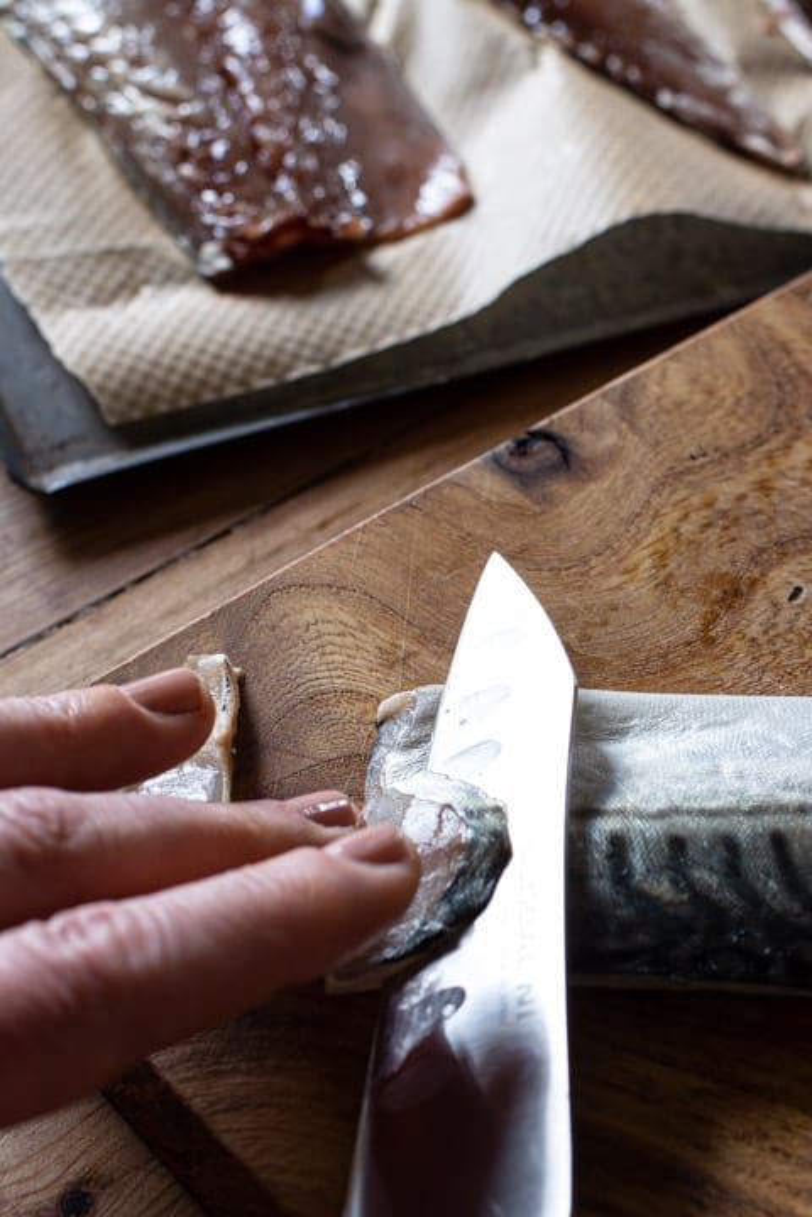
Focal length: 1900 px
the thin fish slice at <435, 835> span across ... 24 mm
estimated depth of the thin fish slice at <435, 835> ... 310 mm
